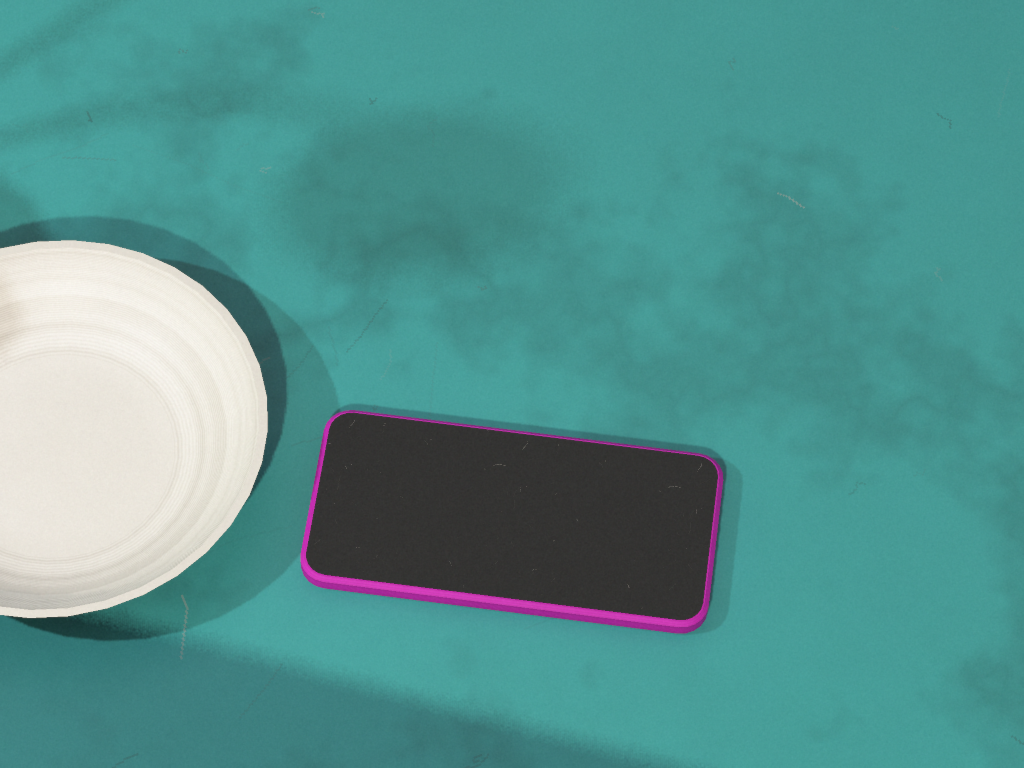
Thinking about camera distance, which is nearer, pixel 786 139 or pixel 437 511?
pixel 437 511

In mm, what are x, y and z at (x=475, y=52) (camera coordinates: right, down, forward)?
(-14, -127, 1246)

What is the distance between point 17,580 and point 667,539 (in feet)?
0.74

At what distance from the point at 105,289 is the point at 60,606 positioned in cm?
13.0

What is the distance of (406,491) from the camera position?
1142 mm

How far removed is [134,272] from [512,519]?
0.538ft

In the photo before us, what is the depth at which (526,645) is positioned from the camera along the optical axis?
3.681 feet

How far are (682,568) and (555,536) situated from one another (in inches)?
1.79

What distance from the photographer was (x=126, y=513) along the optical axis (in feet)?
3.74

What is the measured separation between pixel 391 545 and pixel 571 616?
6.7cm

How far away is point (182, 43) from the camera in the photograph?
49.06 inches

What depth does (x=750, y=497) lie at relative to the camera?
3.779 ft

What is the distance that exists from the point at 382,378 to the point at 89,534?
0.395 feet

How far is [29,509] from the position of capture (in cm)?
114.1

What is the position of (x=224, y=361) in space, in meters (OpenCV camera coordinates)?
(-0.102, -0.008, 1.155)

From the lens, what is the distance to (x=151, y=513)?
1.14m

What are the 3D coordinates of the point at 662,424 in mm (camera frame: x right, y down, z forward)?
(54, 14, 1166)

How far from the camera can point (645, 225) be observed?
1.21 m

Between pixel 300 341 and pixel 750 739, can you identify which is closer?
pixel 750 739

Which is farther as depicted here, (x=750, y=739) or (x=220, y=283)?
(x=220, y=283)

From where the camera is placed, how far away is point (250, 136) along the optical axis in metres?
1.23
